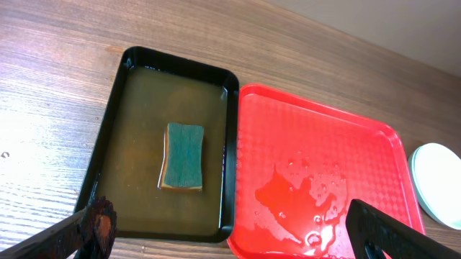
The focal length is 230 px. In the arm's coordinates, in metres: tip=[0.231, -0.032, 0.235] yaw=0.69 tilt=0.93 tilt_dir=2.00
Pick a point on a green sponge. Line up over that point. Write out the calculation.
Green sponge: at (184, 154)
Going straight down, the gripper lands at: (167, 229)
Offset right in the image ≈ 0.008 m
Offset up in the image ≈ 0.095 m
Image right, in the arm's axes = (cos(yaw), sin(yaw)) = (cos(0.69), sin(0.69)) = (0.771, 0.637)
Image up, in the arm's axes = (-sin(yaw), cos(yaw)) = (-0.637, 0.771)
Move = offset right × image right + offset up × image up = 0.008 × (0.771, 0.637) + 0.095 × (-0.637, 0.771) = (-0.054, 0.078) m
Goal = tip + move = (0.231, -0.032) + (-0.054, 0.078) = (0.177, 0.046) m
Length of the move = √((-0.054)² + 0.078²) = 0.095 m
Lined up before moving (within 0.02 m)? 0.095 ≥ 0.02, so no
